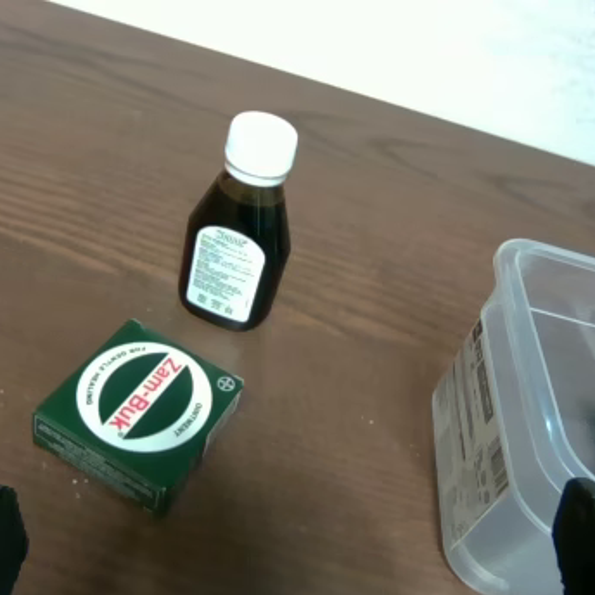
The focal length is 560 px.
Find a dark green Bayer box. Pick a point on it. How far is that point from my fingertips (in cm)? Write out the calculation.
Where the fingertips would meet: at (271, 511), depth: about 9.5 cm
Dark green Bayer box: at (130, 421), depth: about 22.9 cm
Ahead = object depth - fingertip depth = 22.9 - 9.5 = 13.4 cm
Right of the fingertips: about -5.9 cm
Down from the fingertips: about 1.0 cm
Total distance = sqrt(ahead^2 + right^2 + down^2) = sqrt(13.4^2 + (-5.9)^2 + 1.0^2) = 14.7 cm
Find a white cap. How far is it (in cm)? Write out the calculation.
Position in the image: (262, 144)
Edge pixels: (228, 142), (292, 155)
Size in pixels = sqrt((292 - 228)^2 + (155 - 142)^2) = 65 px
Actual size: about 2.8 cm
Depth = focal length * actual size / size in pixels = 560 * 2.8 / 65 = 24.1 cm
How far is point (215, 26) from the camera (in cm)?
55.4
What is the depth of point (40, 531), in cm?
21.5
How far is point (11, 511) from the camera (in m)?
0.09
